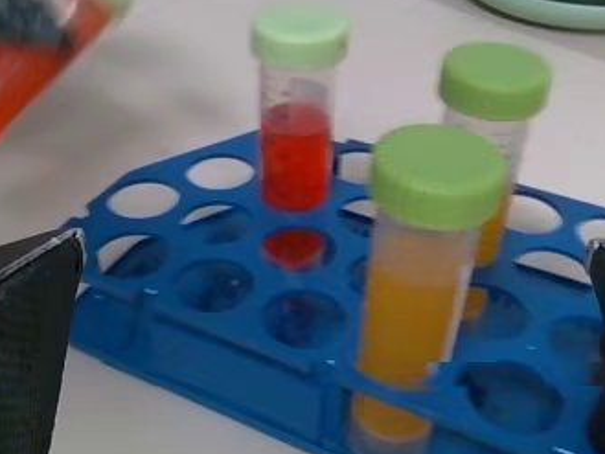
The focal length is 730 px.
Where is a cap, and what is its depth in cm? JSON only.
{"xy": [436, 177], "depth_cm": 17.8}
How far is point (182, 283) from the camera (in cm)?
26.4
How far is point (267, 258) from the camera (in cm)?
27.3
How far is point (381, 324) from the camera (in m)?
0.209
